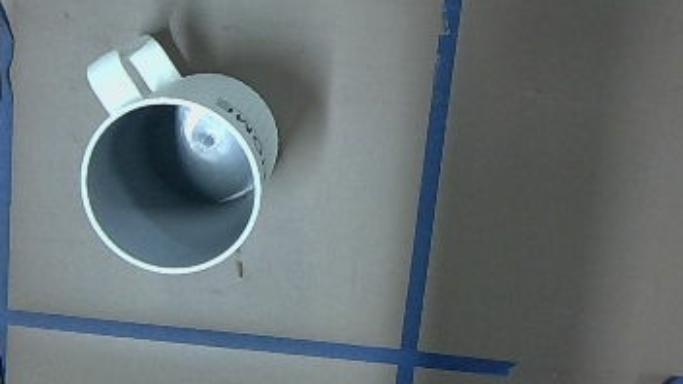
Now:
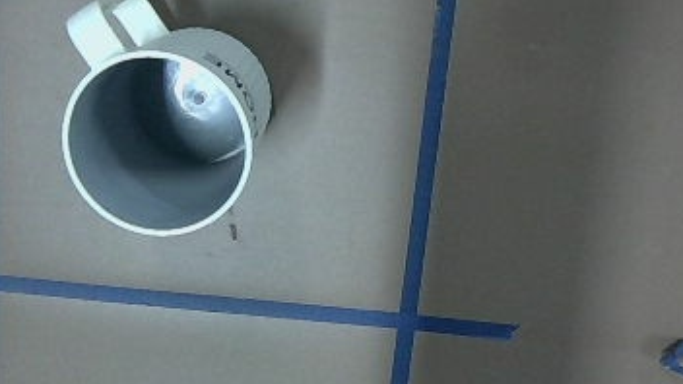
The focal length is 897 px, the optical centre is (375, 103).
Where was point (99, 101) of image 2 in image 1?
[116, 145]
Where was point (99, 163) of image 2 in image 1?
[115, 204]
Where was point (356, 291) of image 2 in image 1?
[358, 328]
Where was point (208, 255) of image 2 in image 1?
[216, 291]
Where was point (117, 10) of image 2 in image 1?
[133, 58]
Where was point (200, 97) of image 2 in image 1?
[210, 140]
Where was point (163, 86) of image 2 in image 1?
[176, 130]
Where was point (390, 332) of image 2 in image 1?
[391, 368]
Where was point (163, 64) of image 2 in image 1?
[176, 110]
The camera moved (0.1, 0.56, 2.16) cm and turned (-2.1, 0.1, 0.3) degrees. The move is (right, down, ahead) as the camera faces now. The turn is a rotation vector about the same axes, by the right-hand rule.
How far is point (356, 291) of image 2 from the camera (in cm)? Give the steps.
In image 1: (358, 328)
Lens distortion: small
With the camera's turn undone = (358, 328) rotated by (2.1, -0.1, -0.3) degrees = (358, 293)
Parallax in x = 358 - 356 = 2 px, too small to triangulate
Estimated depth ≈ 50.9 cm
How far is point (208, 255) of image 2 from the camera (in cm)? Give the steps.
In image 1: (216, 291)
Lens distortion: small
With the camera's turn undone = (216, 291) rotated by (2.1, -0.1, -0.3) degrees = (216, 258)
Parallax in x = 216 - 208 = 8 px, too small to triangulate
Estimated depth ≈ 50.5 cm
